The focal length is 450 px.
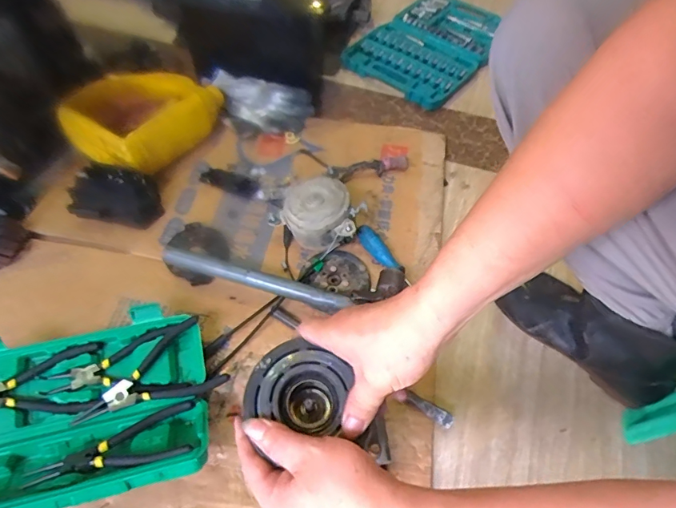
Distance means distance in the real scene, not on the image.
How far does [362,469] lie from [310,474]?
3.6 centimetres

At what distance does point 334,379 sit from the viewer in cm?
37.4

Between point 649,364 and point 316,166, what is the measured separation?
571mm

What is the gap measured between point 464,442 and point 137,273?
1.660 ft

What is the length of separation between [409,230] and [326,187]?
159 millimetres

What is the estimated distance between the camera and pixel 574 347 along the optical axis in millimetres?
568

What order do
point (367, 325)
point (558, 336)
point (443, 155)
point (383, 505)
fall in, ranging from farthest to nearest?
1. point (443, 155)
2. point (558, 336)
3. point (367, 325)
4. point (383, 505)

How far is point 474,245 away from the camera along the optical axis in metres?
0.30

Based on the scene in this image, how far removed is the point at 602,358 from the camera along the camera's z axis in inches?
21.27

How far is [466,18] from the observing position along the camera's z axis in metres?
1.17

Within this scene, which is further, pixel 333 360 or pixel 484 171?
pixel 484 171

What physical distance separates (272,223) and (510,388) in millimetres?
410

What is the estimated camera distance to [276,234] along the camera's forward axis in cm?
73.1

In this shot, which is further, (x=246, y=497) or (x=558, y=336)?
(x=558, y=336)

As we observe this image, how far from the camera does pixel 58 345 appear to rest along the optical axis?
0.55 meters

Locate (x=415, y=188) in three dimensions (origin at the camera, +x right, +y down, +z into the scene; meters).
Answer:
(0.137, -0.115, 0.798)

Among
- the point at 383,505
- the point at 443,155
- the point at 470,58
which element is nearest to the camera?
the point at 383,505

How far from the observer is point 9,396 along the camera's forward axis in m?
0.52

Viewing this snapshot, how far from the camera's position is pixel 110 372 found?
0.55 meters

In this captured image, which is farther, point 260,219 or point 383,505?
point 260,219

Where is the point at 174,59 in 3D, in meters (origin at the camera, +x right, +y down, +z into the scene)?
(-0.393, -0.466, 1.086)

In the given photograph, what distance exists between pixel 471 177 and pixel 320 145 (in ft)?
0.94

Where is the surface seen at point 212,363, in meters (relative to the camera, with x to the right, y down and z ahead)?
(-0.163, 0.142, 0.589)
